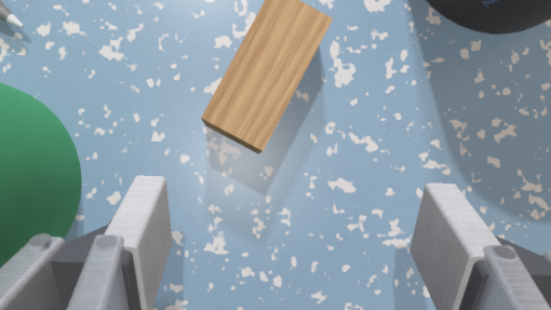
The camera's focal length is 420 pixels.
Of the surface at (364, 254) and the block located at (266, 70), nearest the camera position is the block located at (266, 70).
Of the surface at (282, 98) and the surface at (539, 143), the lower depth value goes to the surface at (282, 98).
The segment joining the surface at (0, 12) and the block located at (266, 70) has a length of 9.5 cm.
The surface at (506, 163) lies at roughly 16.5 cm from the camera.
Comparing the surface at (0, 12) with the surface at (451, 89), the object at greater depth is the surface at (451, 89).
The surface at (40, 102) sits 14.8 cm from the camera.
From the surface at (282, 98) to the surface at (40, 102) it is 8.9 cm.
